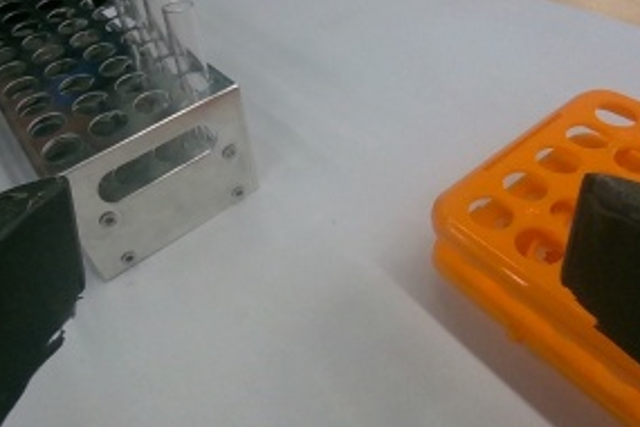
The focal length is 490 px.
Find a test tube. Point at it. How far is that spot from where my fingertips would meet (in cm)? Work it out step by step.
Where the fingertips would meet: at (325, 223), depth ≈ 11.2 cm
Test tube: at (187, 48), depth ≈ 23.3 cm
Forward = object depth - fingertip depth = 23.3 - 11.2 = 12.1 cm
Right of the fingertips ≈ -5.6 cm
Down from the fingertips ≈ -7.7 cm
Straight-line distance = √(forward² + right² + down²) = √(12.1² + (-5.6)² + (-7.7)²) = 15.4 cm
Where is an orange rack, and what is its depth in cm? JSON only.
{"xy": [504, 212], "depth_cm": 19.9}
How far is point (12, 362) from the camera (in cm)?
6.5
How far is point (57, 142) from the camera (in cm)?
22.7
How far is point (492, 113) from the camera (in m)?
0.313
